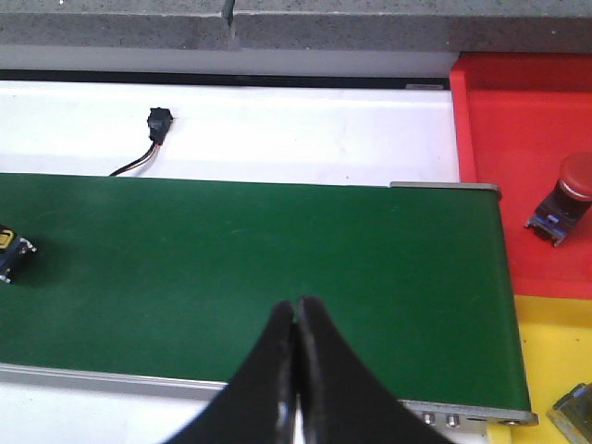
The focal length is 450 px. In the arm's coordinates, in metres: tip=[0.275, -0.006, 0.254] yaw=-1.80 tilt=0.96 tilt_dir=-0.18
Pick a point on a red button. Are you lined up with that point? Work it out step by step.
Red button: at (576, 166)
Spot straight below the gripper: (324, 440)
Offset right in the picture ≈ 0.184 m
Offset up in the picture ≈ 0.166 m
Picture right, in the arm's axes = (cos(yaw), sin(yaw)) = (cos(-1.80), sin(-1.80)) = (-0.227, -0.974)
Picture up, in the arm's axes = (-sin(yaw), cos(yaw)) = (0.974, -0.227)
Move = offset right * picture right + offset up * picture up = 0.184 * (-0.227, -0.974) + 0.166 * (0.974, -0.227) = (0.120, -0.217) m
New position = tip + move = (0.275, -0.006) + (0.120, -0.217) = (0.395, -0.223) m
Length of the move = sqrt(0.120^2 + (-0.217)^2) = 0.248 m
Lined up (within 0.02 m)? 0.248 >= 0.02, so no
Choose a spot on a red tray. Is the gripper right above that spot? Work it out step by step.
Red tray: at (523, 105)
Spot straight below the gripper: (324, 440)
Offset right in the picture ≈ 0.206 m
Offset up in the picture ≈ 0.298 m
Picture right, in the arm's axes = (cos(yaw), sin(yaw)) = (cos(-1.80), sin(-1.80)) = (-0.227, -0.974)
Picture up, in the arm's axes = (-sin(yaw), cos(yaw)) = (0.974, -0.227)
Move = offset right * picture right + offset up * picture up = 0.206 * (-0.227, -0.974) + 0.298 * (0.974, -0.227) = (0.243, -0.268) m
New position = tip + move = (0.275, -0.006) + (0.243, -0.268) = (0.518, -0.274) m
Length of the move = sqrt(0.243^2 + (-0.268)^2) = 0.362 m
Lined up (within 0.02 m)? 0.362 >= 0.02, so no
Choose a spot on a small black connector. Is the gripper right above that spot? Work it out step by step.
Small black connector: at (161, 117)
Spot straight below the gripper: (324, 440)
Offset right in the picture ≈ -0.155 m
Offset up in the picture ≈ 0.307 m
Picture right, in the arm's axes = (cos(yaw), sin(yaw)) = (cos(-1.80), sin(-1.80)) = (-0.227, -0.974)
Picture up, in the arm's axes = (-sin(yaw), cos(yaw)) = (0.974, -0.227)
Move = offset right * picture right + offset up * picture up = -0.155 * (-0.227, -0.974) + 0.307 * (0.974, -0.227) = (0.334, 0.081) m
New position = tip + move = (0.275, -0.006) + (0.334, 0.081) = (0.609, 0.075) m
Length of the move = sqrt(0.334^2 + 0.081^2) = 0.344 m
Lined up (within 0.02 m)? 0.344 >= 0.02, so no
